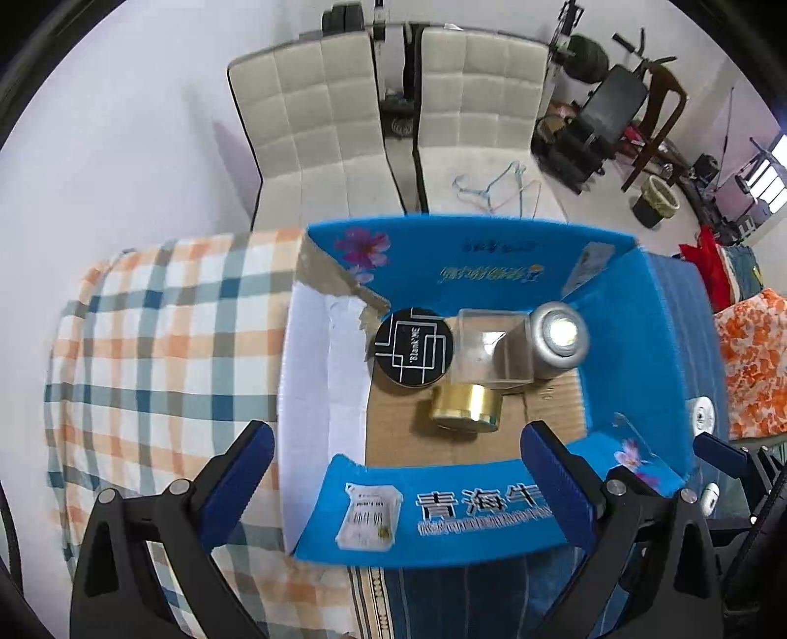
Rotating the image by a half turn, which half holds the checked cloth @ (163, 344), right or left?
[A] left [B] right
B
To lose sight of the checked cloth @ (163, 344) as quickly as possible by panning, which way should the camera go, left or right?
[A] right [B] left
A
